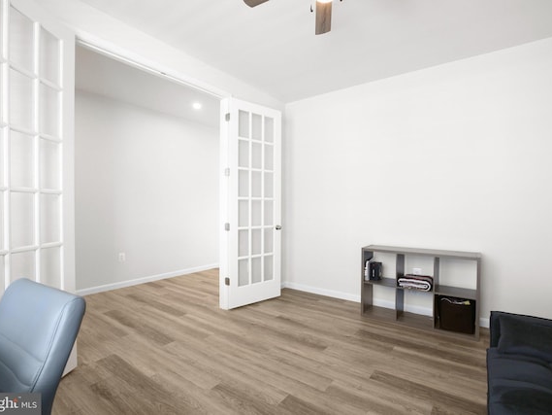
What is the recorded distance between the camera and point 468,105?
2846 millimetres

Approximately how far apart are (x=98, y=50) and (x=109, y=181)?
2.27 meters

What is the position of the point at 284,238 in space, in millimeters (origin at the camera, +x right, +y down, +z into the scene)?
(133, 462, 4267)

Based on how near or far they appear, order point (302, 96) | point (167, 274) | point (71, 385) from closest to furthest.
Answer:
point (71, 385)
point (302, 96)
point (167, 274)

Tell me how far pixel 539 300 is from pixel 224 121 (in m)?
3.61

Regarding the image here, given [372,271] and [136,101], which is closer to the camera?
[372,271]

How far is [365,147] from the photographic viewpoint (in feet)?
11.6

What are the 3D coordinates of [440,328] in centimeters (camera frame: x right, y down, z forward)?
(160, 116, 273)

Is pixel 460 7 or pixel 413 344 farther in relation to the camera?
pixel 413 344

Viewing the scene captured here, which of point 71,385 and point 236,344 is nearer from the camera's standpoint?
point 71,385

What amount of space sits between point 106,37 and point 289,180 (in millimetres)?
2637

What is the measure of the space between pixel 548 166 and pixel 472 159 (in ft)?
1.89

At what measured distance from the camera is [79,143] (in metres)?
3.86

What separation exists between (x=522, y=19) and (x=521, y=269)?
2.12 metres

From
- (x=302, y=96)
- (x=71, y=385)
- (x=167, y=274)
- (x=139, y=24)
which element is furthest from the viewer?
(x=167, y=274)

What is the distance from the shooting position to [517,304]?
2.61 meters

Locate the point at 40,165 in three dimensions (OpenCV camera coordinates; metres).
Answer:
(-1.54, -0.27, 1.92)

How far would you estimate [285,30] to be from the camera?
248 cm

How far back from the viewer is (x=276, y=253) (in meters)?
3.81

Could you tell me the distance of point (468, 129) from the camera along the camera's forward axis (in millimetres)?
2850

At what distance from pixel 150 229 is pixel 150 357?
2.68 m

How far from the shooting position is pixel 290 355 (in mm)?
2308

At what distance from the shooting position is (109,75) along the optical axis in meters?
3.39
